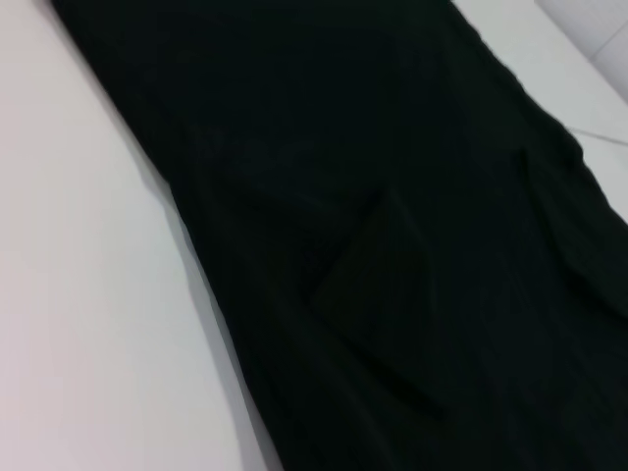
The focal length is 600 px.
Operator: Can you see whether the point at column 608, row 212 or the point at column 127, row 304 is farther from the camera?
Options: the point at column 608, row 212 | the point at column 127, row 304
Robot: the point at column 608, row 212
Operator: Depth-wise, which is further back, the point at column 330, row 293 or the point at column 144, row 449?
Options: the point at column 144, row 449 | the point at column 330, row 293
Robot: the point at column 330, row 293
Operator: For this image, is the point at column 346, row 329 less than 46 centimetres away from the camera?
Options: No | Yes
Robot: Yes
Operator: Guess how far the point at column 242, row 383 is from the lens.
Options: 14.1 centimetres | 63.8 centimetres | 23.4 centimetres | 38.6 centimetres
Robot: 23.4 centimetres
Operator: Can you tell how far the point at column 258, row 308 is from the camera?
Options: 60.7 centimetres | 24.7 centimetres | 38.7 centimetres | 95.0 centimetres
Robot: 24.7 centimetres
